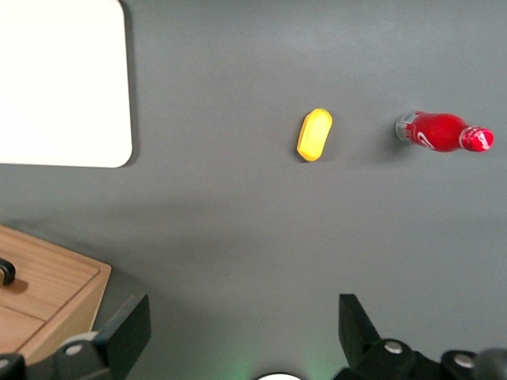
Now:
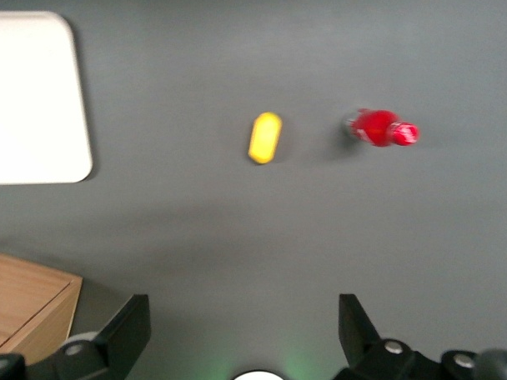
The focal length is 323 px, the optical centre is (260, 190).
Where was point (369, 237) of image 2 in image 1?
[411, 245]
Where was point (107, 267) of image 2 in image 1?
[138, 257]
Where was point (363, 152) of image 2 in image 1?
[415, 156]
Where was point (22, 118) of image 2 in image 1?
[66, 98]
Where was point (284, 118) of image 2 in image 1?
[336, 116]
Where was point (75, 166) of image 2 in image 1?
[116, 151]
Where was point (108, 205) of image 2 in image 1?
[145, 193]
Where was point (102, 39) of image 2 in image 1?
[156, 21]
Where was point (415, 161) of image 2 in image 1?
[466, 169]
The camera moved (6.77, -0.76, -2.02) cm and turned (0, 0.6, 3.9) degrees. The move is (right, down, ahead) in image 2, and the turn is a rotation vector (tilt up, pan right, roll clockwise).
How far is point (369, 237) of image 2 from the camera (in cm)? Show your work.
Same point in image 1: (411, 245)
Lens distortion: small
Corrected for the turn = (411, 245) rotated by (0, -0.6, -3.9) degrees = (410, 234)
Parallax in x = 410 - 369 = 41 px
Pixels from centre = 410 - 260 = 150 px
Depth = (focal length * move right - pixels from centre * move ahead) / parallax = (323 * 6.77 - 150 * (-2.02)) / 41 = (2186.71 - (-303)) / 41 = 2489.71 / 41 = 60.7 cm
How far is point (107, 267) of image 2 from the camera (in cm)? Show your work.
Same point in image 1: (138, 257)
Lens distortion: small
Corrected for the turn = (138, 257) rotated by (0, -0.6, -3.9) degrees = (139, 266)
Parallax in x = 139 - 107 = 32 px
Pixels from centre = 139 - 260 = -121 px
Depth = (focal length * move right - pixels from centre * move ahead) / parallax = (323 * 6.77 - (-121) * (-2.02)) / 32 = (2186.71 - 244.42) / 32 = 1942.29 / 32 = 60.7 cm
